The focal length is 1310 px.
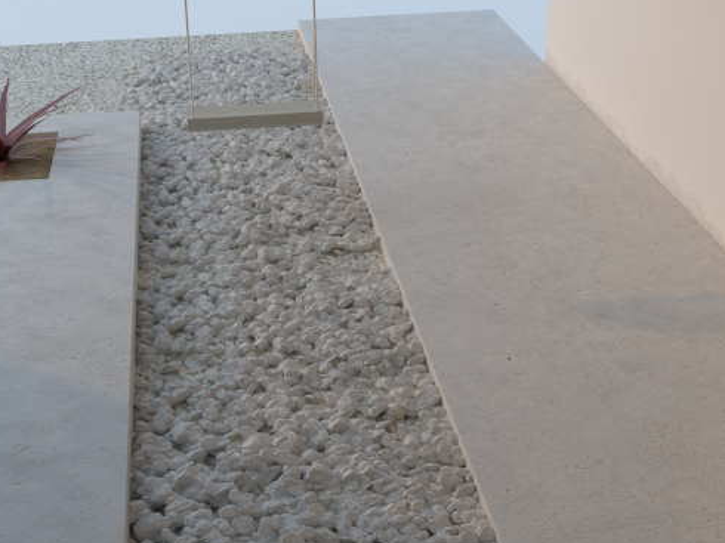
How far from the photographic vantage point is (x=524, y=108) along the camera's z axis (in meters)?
5.71

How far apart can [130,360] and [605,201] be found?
197 cm

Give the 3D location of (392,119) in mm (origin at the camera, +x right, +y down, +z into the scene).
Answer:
(125, -645, 5603)

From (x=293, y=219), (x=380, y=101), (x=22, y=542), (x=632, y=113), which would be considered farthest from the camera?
(x=380, y=101)

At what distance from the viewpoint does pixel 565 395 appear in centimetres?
349

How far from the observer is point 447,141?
5.33m

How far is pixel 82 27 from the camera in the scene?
32.4 feet

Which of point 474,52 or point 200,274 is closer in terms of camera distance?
point 200,274

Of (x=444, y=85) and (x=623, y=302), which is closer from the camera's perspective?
(x=623, y=302)

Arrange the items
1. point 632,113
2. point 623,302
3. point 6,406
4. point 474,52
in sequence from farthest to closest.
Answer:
1. point 474,52
2. point 632,113
3. point 623,302
4. point 6,406

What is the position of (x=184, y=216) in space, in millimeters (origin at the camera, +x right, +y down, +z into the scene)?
(-646, -198, 4710)

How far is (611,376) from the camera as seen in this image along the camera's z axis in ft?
11.8

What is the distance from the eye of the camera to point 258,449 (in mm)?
3273

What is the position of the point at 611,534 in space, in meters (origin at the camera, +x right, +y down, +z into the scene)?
(0.55, 0.59, 2.94)

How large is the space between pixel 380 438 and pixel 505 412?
0.33 meters

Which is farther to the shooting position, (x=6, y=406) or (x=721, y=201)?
(x=721, y=201)

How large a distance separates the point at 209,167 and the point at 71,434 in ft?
6.89

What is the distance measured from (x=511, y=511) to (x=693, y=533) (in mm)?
401

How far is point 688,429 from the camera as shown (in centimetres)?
334

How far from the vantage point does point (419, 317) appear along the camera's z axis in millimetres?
3912

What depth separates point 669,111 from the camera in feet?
15.6

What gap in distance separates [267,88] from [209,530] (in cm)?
350

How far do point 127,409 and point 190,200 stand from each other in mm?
1660
